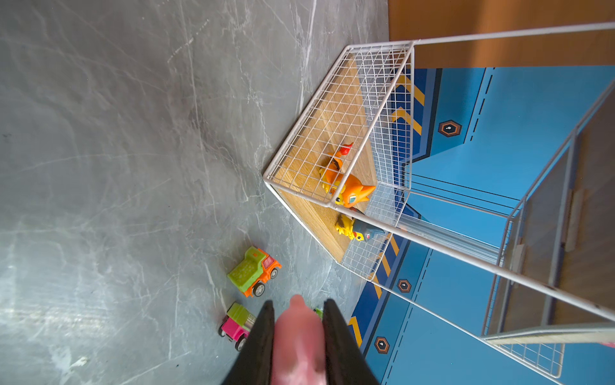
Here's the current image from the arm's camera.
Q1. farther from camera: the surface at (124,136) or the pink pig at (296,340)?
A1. The surface at (124,136)

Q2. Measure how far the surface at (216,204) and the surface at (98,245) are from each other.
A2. 3.1 inches

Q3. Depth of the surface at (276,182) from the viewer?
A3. 8.1 inches

